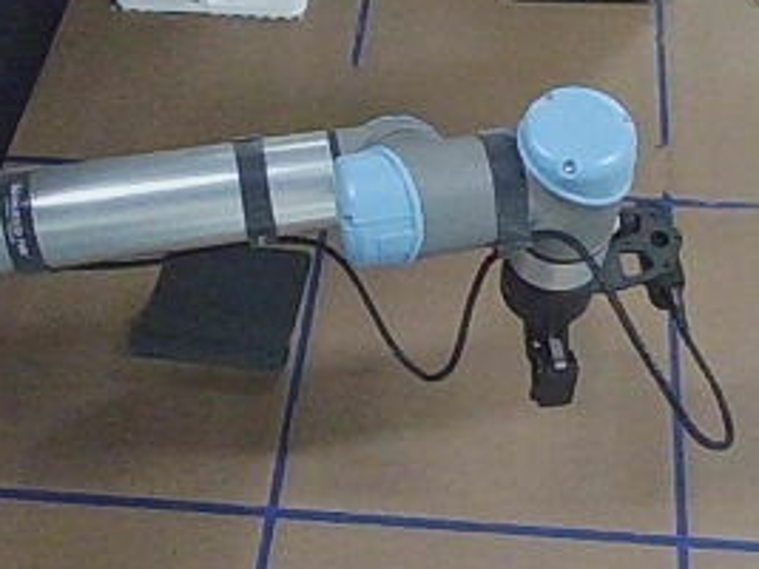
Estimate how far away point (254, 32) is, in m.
1.397
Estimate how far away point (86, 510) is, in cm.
102.6
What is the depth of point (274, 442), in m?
1.063
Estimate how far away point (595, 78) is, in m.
1.351
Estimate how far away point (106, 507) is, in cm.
102.8
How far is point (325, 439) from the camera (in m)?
1.066
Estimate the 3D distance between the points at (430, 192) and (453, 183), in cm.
1.5
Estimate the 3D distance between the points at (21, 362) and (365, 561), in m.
0.433
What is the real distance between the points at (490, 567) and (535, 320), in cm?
31.2
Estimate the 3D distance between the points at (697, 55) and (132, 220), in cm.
85.5
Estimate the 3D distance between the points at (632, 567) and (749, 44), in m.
0.720
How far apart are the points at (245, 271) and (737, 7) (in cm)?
74.7
